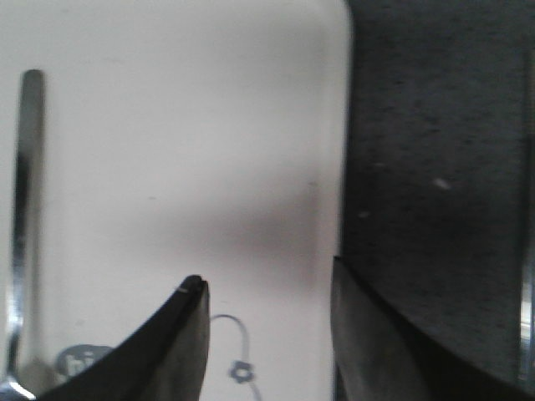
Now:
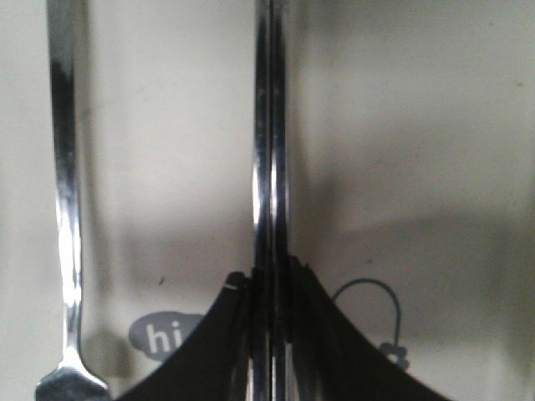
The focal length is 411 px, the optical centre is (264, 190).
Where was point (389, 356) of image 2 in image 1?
[240, 371]
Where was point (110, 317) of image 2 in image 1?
[44, 352]
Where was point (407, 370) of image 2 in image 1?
[254, 381]
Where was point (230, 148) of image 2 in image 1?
[129, 229]
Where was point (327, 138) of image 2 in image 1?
[192, 221]
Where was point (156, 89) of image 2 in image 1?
[81, 194]
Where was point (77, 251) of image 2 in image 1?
[23, 303]
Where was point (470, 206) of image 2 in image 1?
[285, 263]
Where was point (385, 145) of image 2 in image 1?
[229, 225]
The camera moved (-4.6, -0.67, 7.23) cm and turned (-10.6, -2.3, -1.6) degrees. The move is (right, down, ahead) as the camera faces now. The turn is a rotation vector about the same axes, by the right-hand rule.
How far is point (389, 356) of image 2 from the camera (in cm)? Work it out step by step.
Match in image 1: (240, 371)
Lens distortion: small
Corrected for the turn = (240, 371) rotated by (10.6, 2.3, 1.6) degrees = (254, 285)
Shift in x = 254 − 389 = -135 px
Pixels from centre = 254 − 264 = -10 px
Depth = (focal length × move right − pixels from centre × move ahead) / shift = (411 × (-4.6) − (-10) × 7.23) / (-135) = (-1890.6 − (-72.3)) / (-135) = -1818.3 / (-135) = 13.5 cm
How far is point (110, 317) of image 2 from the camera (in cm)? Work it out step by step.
Match in image 1: (44, 352)
Lens distortion: small
Corrected for the turn = (44, 352) rotated by (10.6, 2.3, 1.6) degrees = (72, 262)
Shift in y = 262 − 317 = -55 px
Pixels from centre = 262 − 190 = 72 px
Depth = (focal length × move down − pixels from centre × move ahead) / shift = (411 × (-0.67) − 72 × 7.23) / (-55) = (-275.37 − 520.56) / (-55) = -795.93 / (-55) = 14.5 cm
